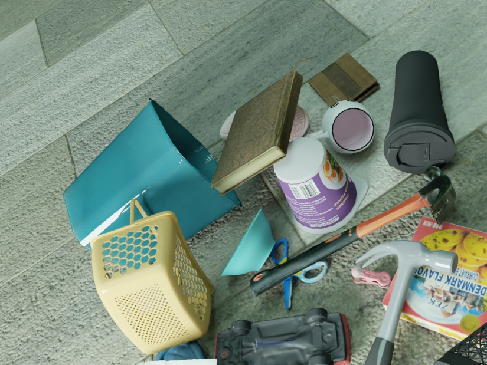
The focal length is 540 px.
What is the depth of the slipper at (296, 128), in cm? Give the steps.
Edges: (219, 130), (310, 122)
Real span across the view ≈ 17.0 cm
Apparent span = √((310 − 219)² + (130 − 122)²) = 91 px
Depth = focal length × real span / apparent span = 540 × 17.0 / 91 = 100.9 cm
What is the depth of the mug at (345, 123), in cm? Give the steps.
Edges: (365, 107), (333, 149)
Real span across the view ≈ 9.0 cm
Apparent span = √((365 − 333)² + (149 − 107)²) = 53 px
Depth = focal length × real span / apparent span = 540 × 9.0 / 53 = 91.7 cm
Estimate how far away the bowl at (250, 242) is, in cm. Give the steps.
Edges: (262, 208), (223, 275)
Real span across the view ≈ 12.0 cm
Apparent span = √((262 − 223)² + (275 − 208)²) = 78 px
Depth = focal length × real span / apparent span = 540 × 12.0 / 78 = 83.1 cm
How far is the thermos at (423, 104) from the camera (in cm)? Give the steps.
Edges: (400, 56), (425, 172)
Real span across the view ≈ 19.2 cm
Apparent span = √((425 − 400)² + (172 − 56)²) = 119 px
Depth = focal length × real span / apparent span = 540 × 19.2 / 119 = 87.1 cm
